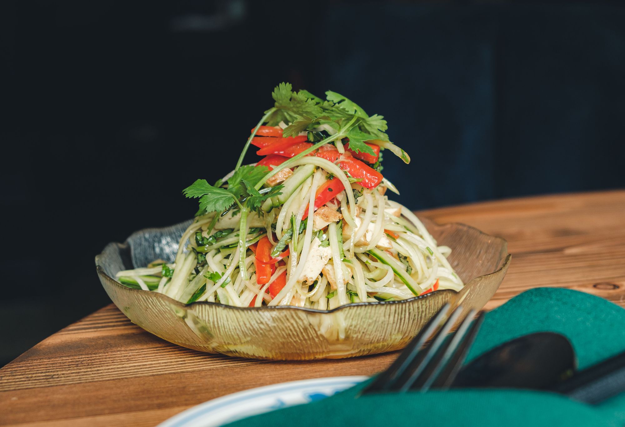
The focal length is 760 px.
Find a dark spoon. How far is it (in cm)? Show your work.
Location: (521, 363)
Endpoints: (452, 382), (573, 353)
Span in pixels = √((573 - 452)² + (382 - 353)²) = 124 px
Real span ≈ 5.2 cm
Distance from the camera = focal length · real span / span in pixels = 760 · 5.2 / 124 = 31.9 cm
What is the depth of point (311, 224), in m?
0.422
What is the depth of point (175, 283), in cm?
44.2
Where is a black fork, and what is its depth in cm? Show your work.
Location: (431, 356)
Endpoints: (363, 393), (482, 313)
Span in pixels = √((482 - 363)² + (393 - 313)²) = 143 px
Real span ≈ 5.9 cm
Distance from the camera = focal length · real span / span in pixels = 760 · 5.9 / 143 = 31.4 cm
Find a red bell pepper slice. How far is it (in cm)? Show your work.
Location: (353, 168)
Endpoints: (322, 151), (380, 181)
Span in pixels = √((380 - 322)² + (181 - 151)²) = 65 px
Real span ≈ 3.8 cm
Distance from the camera = focal length · real span / span in pixels = 760 · 3.8 / 65 = 44.4 cm
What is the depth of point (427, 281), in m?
0.450
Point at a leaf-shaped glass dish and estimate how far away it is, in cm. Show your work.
Location: (298, 321)
Endpoints: (120, 308), (495, 290)
Span in pixels = √((495 - 120)² + (308 - 290)²) = 375 px
Real span ≈ 18.2 cm
Distance from the camera = focal length · real span / span in pixels = 760 · 18.2 / 375 = 36.9 cm
